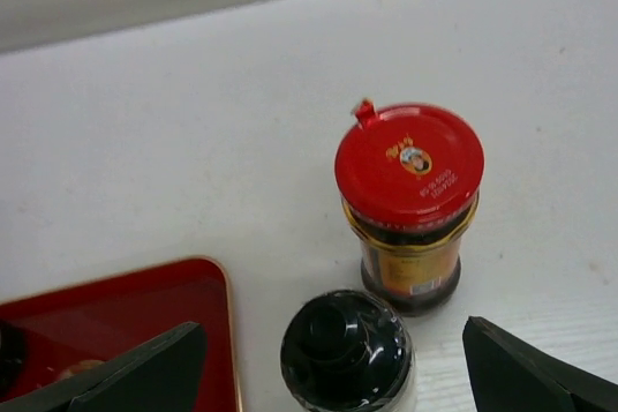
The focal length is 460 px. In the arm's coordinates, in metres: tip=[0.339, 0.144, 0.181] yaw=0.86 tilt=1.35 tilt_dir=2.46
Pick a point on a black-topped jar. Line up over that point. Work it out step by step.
Black-topped jar: pixel (346, 354)
Where the gripper would land: (344, 349)
Gap right in the image: about 0.000 m
Gap up in the image: about 0.000 m
Image right, in the arm's axes = (cos(yaw), sin(yaw)) = (cos(0.86), sin(0.86)) = (0.652, 0.758)
Image up, in the arm's axes = (-sin(yaw), cos(yaw)) = (-0.758, 0.652)
Move = gap right * image right + gap up * image up = 0.000 * (0.652, 0.758) + 0.000 * (-0.758, 0.652) = (0.000, 0.000) m
Target = tip + move = (0.339, 0.144) + (0.000, 0.000) = (0.339, 0.144) m
Distance to move = sqrt(0.000^2 + 0.000^2) = 0.000 m
Already lined up (within 0.02 m)? 0.000 < 0.02, so yes
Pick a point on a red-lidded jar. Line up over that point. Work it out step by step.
Red-lidded jar: pixel (412, 199)
Where the gripper would land: (344, 349)
Gap right in the image: about 0.030 m
Gap up in the image: about 0.063 m
Image right, in the arm's axes = (cos(yaw), sin(yaw)) = (cos(0.86), sin(0.86)) = (0.652, 0.758)
Image up, in the arm's axes = (-sin(yaw), cos(yaw)) = (-0.758, 0.652)
Move = gap right * image right + gap up * image up = 0.030 * (0.652, 0.758) + 0.063 * (-0.758, 0.652) = (-0.028, 0.064) m
Target = tip + move = (0.339, 0.144) + (-0.028, 0.064) = (0.311, 0.208) m
Distance to move = sqrt((-0.028)^2 + 0.064^2) = 0.070 m
Already lined up (within 0.02 m)? 0.070 >= 0.02, so no
